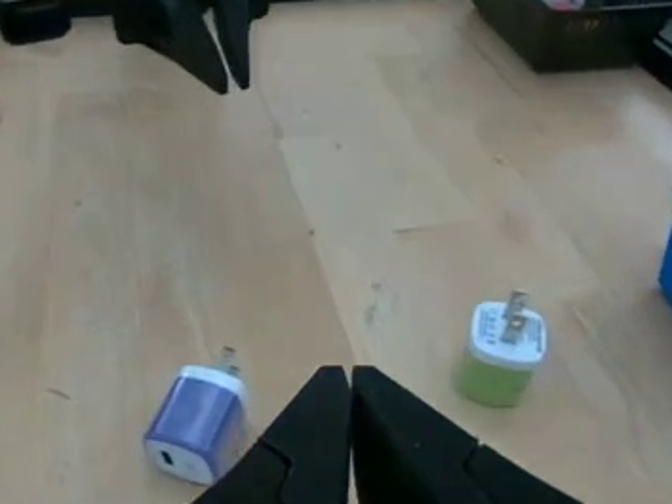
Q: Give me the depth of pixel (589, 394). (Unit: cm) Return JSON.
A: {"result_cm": 27.9}
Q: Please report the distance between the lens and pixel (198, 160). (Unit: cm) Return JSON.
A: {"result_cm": 38.1}
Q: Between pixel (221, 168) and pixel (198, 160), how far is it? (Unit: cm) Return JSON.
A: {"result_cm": 1.7}
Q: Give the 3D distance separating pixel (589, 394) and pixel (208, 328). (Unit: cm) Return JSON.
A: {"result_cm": 17.5}
